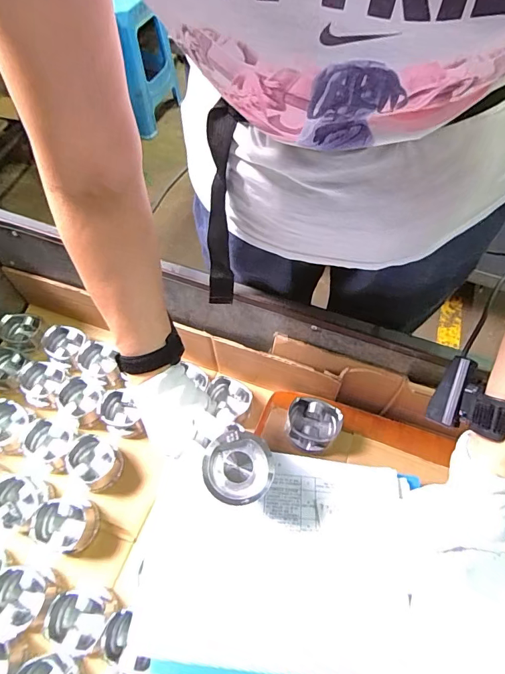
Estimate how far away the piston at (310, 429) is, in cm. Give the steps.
Opposite edges: (285, 425), (342, 425)
Physical size ≈ 8.3 cm
Size in pixels = 342 - 285 = 57 px
Focal length ≈ 400 px
Depth = focal length * physical size / size in pixels = 400 * 8.3 / 57 = 58.2 cm
